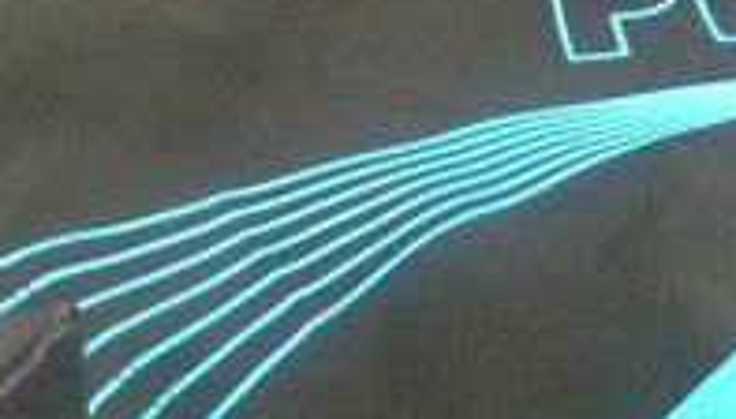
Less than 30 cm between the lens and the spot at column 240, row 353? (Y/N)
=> Y
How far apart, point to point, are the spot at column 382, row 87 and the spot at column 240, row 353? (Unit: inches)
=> Around 3.0 in, point to point.
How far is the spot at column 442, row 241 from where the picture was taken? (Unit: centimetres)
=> 16.1 cm or so.
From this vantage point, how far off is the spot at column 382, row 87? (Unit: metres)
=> It's about 0.194 m away.
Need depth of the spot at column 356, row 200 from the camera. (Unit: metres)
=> 0.170 m from the camera.
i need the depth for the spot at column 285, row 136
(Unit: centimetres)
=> It's about 18.7 cm away.
